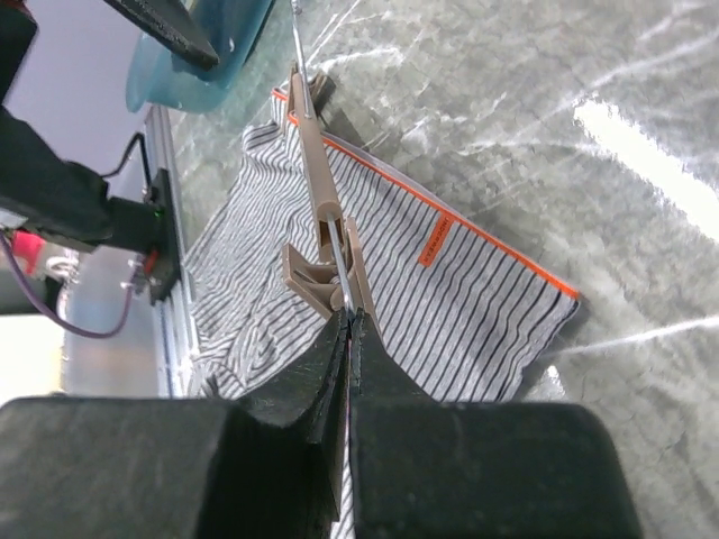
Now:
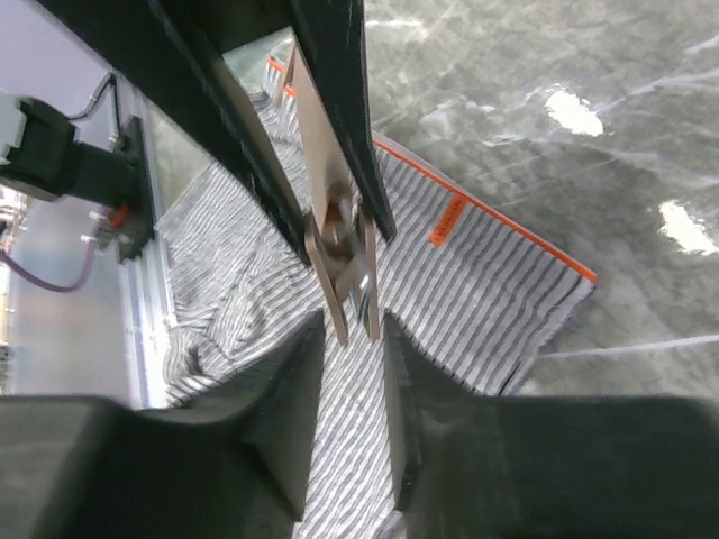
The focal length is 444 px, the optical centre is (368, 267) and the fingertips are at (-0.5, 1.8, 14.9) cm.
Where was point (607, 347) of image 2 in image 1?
[588, 344]
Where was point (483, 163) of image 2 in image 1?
[459, 172]
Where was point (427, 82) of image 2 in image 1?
[405, 103]
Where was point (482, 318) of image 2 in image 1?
[471, 338]
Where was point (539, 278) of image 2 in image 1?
[521, 294]
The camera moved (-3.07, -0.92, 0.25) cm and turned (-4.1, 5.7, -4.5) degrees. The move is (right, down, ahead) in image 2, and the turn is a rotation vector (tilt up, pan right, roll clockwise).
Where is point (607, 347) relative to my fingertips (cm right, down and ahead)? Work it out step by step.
Same point in image 1: (588, 344)
Lens distortion: small
With the camera's turn undone = (588, 344) rotated by (4.1, -5.7, 4.5) degrees = (528, 324)
Parallax in x = 528 - 607 = -79 px
Pixels from centre = 528 - 368 = 160 px
Depth = (focal length × move right - pixels from centre × move ahead) / parallax = (444 × (-3.07) - 160 × 0.25) / (-79) = (-1363.08 - 40) / (-79) = -1403.08 / (-79) = 17.8 cm
Right of the camera = (x - centre x) × depth / focal length = (607 - 368) × 17.8 / 444 = 9.6 cm
Down from the camera = (y - centre y) × depth / focal length = (347 - 267) × 17.8 / 444 = 3.2 cm
Offset = (right, down, depth) - fingertips = (9.6, 3.2, 17.8) - (-0.5, 1.8, 14.9) = (10.1, 1.4, 2.9) cm
Is that point where the fingertips would close? no
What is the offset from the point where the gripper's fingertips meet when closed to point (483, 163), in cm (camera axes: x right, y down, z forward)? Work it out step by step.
Same point in image 1: (459, 172)
Lens distortion: small
With the camera's turn undone = (459, 172) rotated by (4.1, -5.7, 4.5) degrees = (423, 146)
Parallax in x = 423 - 483 = -60 px
Pixels from centre = 423 - 368 = 55 px
Depth = (focal length × move right - pixels from centre × move ahead) / parallax = (444 × (-3.07) - 55 × 0.25) / (-60) = (-1363.08 - 13.75) / (-60) = -1376.83 / (-60) = 22.9 cm
Right of the camera = (x - centre x) × depth / focal length = (483 - 368) × 22.9 / 444 = 5.9 cm
Down from the camera = (y - centre y) × depth / focal length = (163 - 267) × 22.9 / 444 = -5.4 cm
Offset = (right, down, depth) - fingertips = (5.9, -5.4, 22.9) - (-0.5, 1.8, 14.9) = (6.4, -7.2, 8.0) cm
Is that point where the fingertips would close? no
